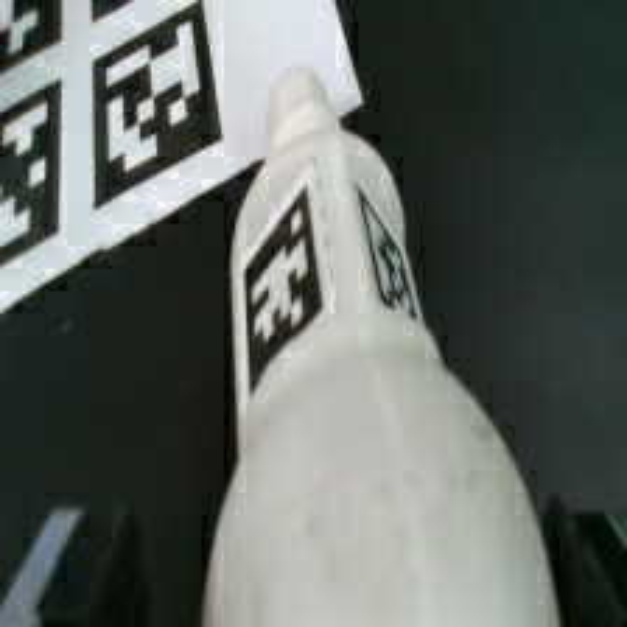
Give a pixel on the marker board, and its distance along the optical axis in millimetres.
<127, 127>, 169 mm
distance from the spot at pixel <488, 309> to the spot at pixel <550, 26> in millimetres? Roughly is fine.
Roughly 70 mm.
